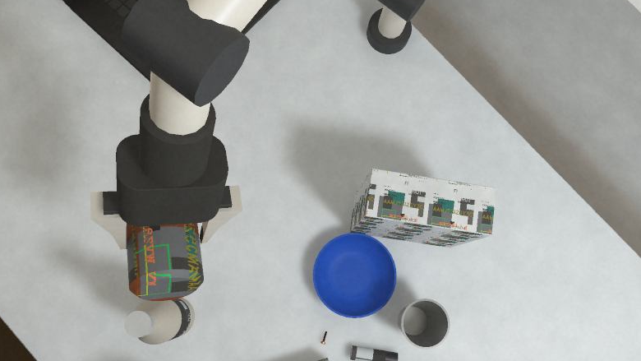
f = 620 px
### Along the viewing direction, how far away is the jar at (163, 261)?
59.1 centimeters

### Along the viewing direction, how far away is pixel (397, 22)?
94.6 centimeters

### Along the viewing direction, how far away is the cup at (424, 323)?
95.5 centimeters

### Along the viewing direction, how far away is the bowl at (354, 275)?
96.3 centimeters

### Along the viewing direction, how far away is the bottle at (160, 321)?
76.6 centimeters

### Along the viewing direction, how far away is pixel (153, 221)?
53.3 centimeters

